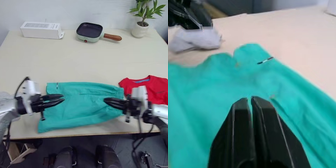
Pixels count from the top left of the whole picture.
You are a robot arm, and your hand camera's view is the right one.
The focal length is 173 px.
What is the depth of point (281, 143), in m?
0.06
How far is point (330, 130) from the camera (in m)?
0.19
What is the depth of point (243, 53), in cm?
35.0
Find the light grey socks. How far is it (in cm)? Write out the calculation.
Position in the image: (194, 39)
Edge pixels: (170, 41), (220, 36)
Span in pixels = sqrt((220 - 170)^2 + (41 - 36)^2) = 50 px
Actual span ≈ 13.5 cm
Distance = focal length * actual span / span in pixels = 173 * 13.5 / 50 = 46.7 cm
